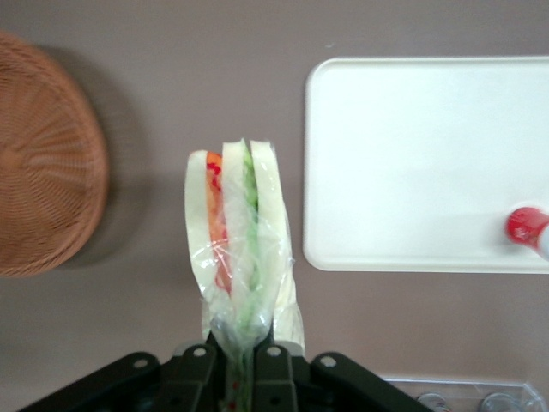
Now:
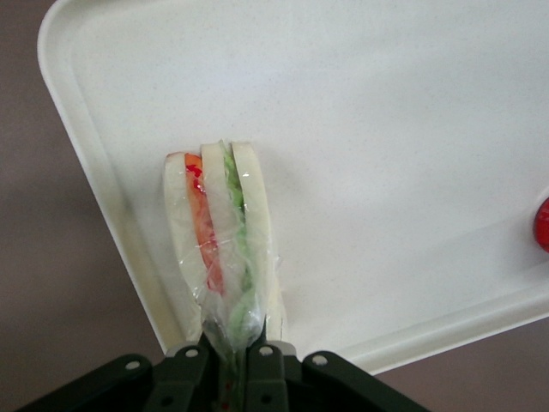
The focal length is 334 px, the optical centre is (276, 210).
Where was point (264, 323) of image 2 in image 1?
moved
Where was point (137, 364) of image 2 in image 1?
on the gripper
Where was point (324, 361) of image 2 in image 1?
on the gripper
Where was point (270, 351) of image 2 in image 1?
on the gripper
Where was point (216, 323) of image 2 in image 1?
on the gripper
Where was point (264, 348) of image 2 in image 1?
on the gripper
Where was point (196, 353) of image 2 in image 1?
on the gripper
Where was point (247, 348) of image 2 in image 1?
on the gripper
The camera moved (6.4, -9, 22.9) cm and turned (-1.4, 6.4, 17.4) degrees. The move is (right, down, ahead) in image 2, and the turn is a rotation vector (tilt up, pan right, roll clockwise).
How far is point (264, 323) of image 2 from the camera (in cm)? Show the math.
In image 1: it moved, so can't triangulate
Depth: about 13.0 cm
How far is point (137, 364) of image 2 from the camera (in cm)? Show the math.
In image 1: it moves with the camera, so can't triangulate
Depth: about 10.8 cm
